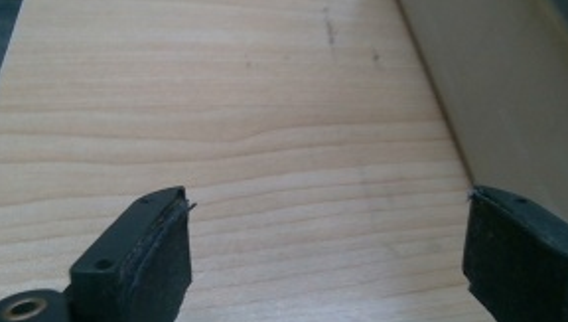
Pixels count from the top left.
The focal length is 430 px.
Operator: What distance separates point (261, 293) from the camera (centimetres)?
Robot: 14.1cm
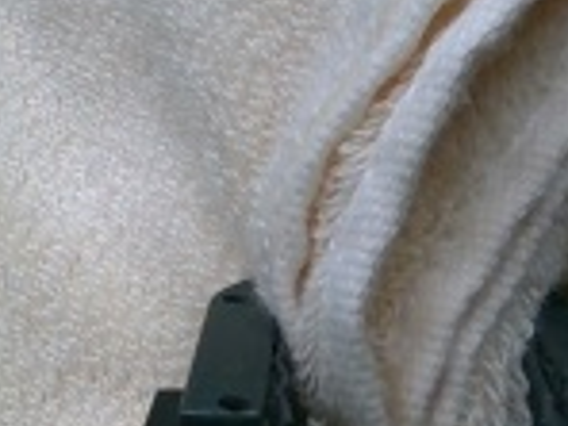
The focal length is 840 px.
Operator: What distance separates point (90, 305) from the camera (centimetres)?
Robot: 11.4cm
